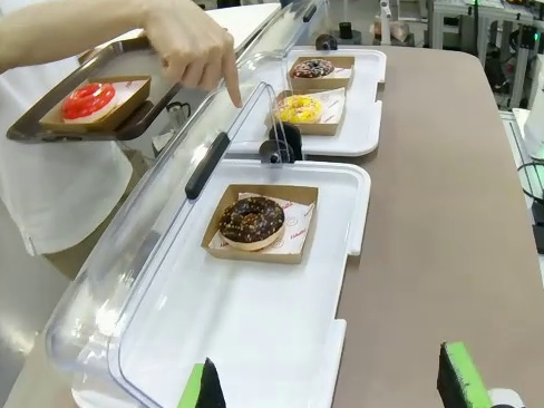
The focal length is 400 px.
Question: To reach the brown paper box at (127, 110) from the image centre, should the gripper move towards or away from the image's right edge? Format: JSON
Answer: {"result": "away from"}

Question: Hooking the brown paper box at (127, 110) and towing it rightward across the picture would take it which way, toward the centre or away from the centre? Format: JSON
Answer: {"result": "toward the centre"}

